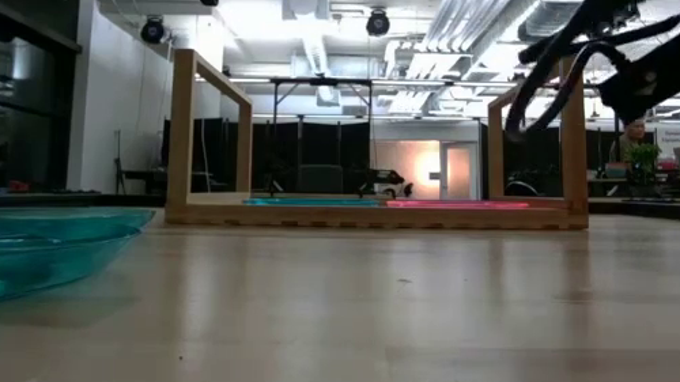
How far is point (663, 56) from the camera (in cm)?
25.1
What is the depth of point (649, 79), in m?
0.267
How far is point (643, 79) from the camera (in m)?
0.250
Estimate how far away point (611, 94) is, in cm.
26.3
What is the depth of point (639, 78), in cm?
25.1
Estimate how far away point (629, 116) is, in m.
0.276
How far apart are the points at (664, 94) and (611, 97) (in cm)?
3.0
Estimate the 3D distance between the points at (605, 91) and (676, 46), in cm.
4.3
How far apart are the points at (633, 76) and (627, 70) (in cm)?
0.5
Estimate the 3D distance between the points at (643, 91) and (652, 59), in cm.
2.2
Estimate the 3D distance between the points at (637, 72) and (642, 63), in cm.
0.6
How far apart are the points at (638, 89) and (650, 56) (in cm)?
2.5
